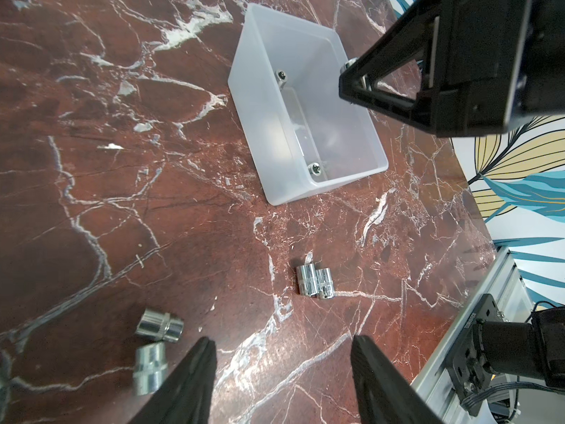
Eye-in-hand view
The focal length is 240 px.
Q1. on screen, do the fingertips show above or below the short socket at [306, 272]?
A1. below

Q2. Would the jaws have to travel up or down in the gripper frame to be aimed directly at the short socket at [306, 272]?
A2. down

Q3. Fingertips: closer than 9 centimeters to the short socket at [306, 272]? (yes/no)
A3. no

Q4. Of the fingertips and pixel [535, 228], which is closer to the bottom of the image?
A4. the fingertips

